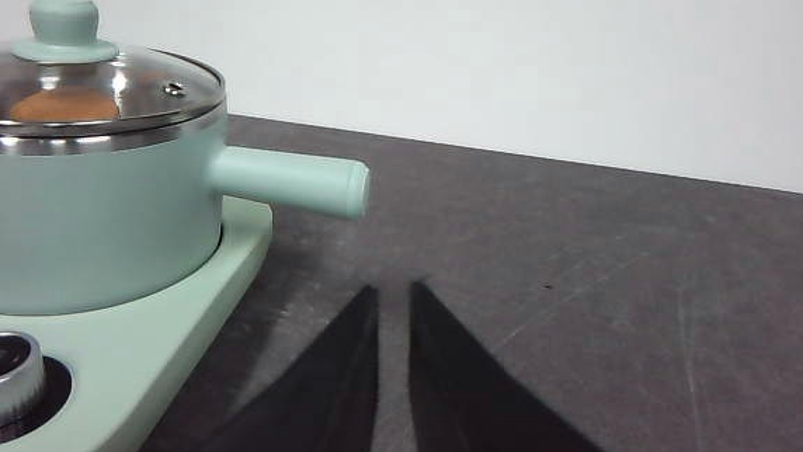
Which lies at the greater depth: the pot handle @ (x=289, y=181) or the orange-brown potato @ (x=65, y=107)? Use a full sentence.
Measured from the camera, the farther of the pot handle @ (x=289, y=181) and the orange-brown potato @ (x=65, y=107) is the pot handle.

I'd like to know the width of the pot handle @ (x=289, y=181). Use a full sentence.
To fit around the pot handle @ (x=289, y=181), the fingers should spread 0.027 meters.

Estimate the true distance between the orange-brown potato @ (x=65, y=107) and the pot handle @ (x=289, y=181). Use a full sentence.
The distance separating the orange-brown potato @ (x=65, y=107) and the pot handle @ (x=289, y=181) is roughly 0.107 meters.

